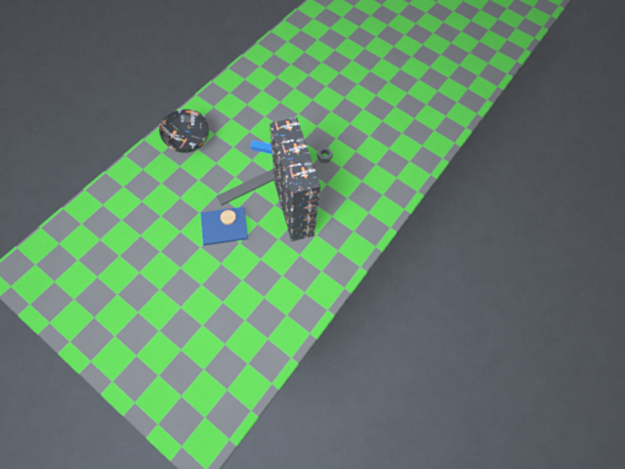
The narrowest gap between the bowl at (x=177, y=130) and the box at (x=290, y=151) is 17.7 cm.
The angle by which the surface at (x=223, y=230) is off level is 1 degree.
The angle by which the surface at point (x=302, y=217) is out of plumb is 0 degrees.
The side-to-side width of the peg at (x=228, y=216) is 3.1 cm.
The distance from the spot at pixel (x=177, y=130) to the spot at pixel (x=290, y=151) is 38.9 cm.
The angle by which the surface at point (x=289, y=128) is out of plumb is 90 degrees.
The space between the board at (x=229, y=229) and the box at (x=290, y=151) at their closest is 7.8 cm.
